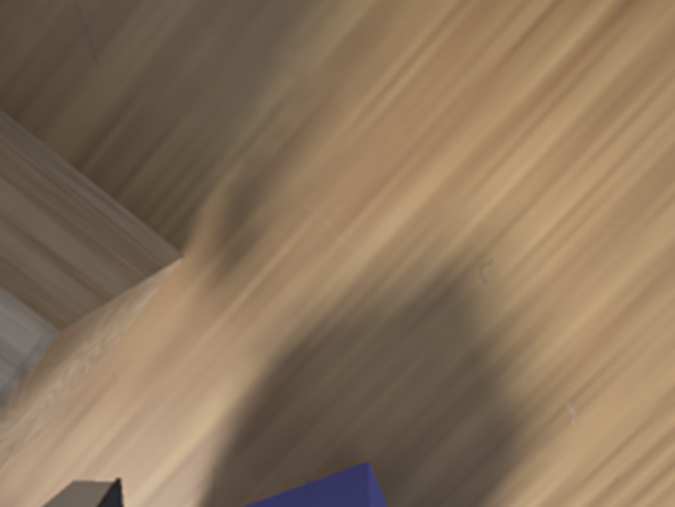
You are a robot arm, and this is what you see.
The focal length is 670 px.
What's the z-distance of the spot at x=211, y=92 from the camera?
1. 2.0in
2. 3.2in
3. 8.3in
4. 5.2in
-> 4. 5.2in
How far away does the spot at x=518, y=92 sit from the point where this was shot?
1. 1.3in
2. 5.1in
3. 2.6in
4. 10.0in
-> 2. 5.1in
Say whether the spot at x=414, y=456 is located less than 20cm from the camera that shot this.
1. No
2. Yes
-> 2. Yes
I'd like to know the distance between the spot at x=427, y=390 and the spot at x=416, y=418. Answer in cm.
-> 0.7cm
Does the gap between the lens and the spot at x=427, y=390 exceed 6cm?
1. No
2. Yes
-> 2. Yes
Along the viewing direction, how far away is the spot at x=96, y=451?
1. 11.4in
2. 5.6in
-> 2. 5.6in
